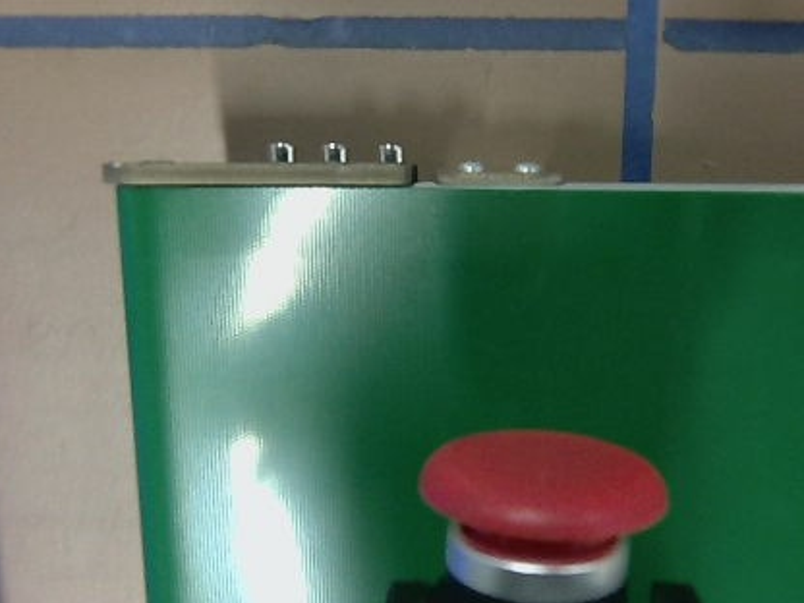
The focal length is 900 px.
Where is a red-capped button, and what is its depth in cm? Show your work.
Pixel: (542, 488)
Edge pixels: (424, 494), (667, 494)
Span in pixels = 667 - 424 = 243 px
Physical span ≈ 4.2 cm
Depth = focal length * physical span / span in pixels = 900 * 4.2 / 243 = 15.6 cm
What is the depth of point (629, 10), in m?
0.288
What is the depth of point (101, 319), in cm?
31.1
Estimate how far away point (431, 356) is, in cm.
23.7
